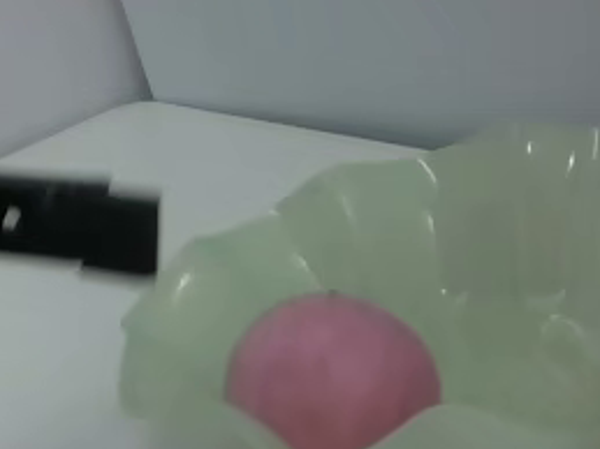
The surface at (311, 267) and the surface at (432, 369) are 10.2 centimeters apart.
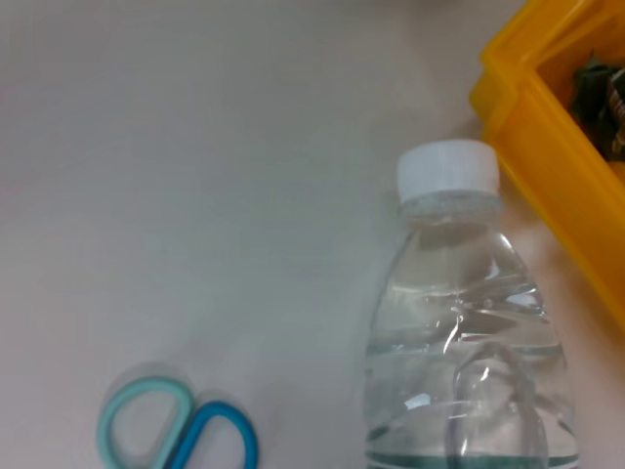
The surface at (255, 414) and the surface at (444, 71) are 14.8 centimeters apart.
